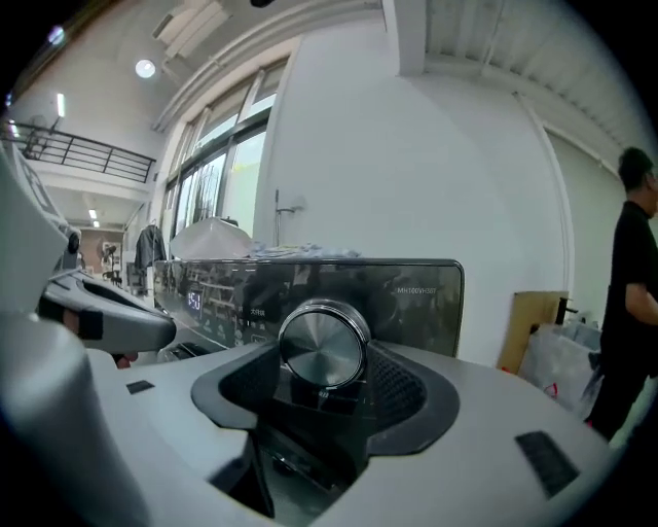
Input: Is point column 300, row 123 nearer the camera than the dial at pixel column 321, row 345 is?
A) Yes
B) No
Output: B
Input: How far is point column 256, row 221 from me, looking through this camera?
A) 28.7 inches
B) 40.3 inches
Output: B
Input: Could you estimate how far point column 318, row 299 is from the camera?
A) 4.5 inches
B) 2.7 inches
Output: A
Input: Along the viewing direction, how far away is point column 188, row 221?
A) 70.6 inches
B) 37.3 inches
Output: A
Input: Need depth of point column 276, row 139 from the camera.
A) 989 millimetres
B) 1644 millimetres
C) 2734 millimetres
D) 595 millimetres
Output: A
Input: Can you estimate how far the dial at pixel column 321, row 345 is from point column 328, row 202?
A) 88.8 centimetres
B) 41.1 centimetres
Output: A
